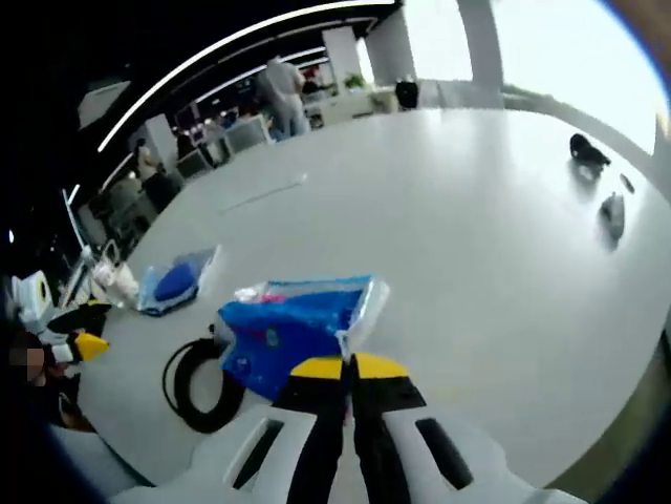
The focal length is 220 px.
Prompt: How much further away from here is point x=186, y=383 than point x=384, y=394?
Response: about 103 millimetres

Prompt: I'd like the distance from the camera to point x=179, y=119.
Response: about 2204 millimetres

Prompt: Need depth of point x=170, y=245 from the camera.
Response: about 451 millimetres

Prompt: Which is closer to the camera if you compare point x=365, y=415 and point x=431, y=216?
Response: point x=365, y=415

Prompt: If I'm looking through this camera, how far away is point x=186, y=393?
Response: about 167 millimetres

